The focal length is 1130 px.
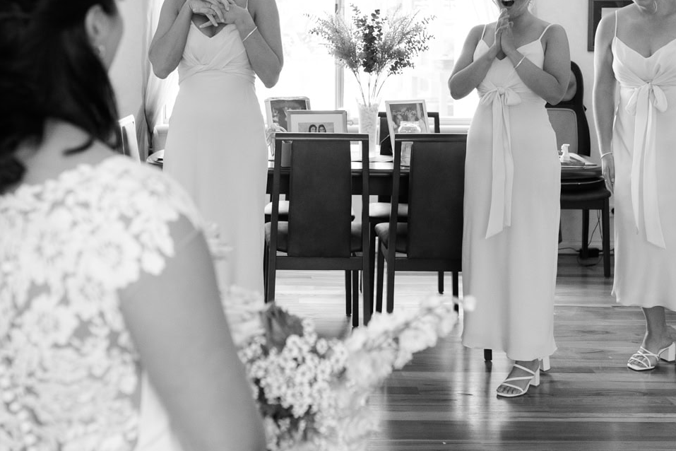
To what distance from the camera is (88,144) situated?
1146 mm

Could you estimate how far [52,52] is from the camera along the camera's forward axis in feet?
3.63

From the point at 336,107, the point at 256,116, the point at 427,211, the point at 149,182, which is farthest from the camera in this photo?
the point at 336,107

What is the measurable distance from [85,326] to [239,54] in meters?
2.73

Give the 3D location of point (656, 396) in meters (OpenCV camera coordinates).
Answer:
(1.13, 0.60, 4.05)

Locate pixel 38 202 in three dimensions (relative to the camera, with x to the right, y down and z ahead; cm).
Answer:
(-30, -2, 114)

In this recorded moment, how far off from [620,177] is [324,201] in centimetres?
122

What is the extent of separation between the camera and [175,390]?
113 centimetres

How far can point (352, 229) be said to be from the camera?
4937 millimetres

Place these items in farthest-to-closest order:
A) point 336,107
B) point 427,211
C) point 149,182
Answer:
point 336,107
point 427,211
point 149,182

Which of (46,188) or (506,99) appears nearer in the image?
(46,188)

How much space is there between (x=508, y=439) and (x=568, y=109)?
3831mm

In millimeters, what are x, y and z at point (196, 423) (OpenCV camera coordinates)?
(-141, 195, 1149)

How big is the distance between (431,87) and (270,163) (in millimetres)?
1877

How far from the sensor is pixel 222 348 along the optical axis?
113 cm

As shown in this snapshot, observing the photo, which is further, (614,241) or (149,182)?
(614,241)

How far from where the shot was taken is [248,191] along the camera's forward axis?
3.86 m

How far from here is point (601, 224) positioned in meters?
6.76

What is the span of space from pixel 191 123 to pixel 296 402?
257cm

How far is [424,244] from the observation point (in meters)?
4.65

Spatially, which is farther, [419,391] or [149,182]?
[419,391]

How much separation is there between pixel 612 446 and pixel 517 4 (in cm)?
154

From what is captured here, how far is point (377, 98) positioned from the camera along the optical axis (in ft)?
23.7
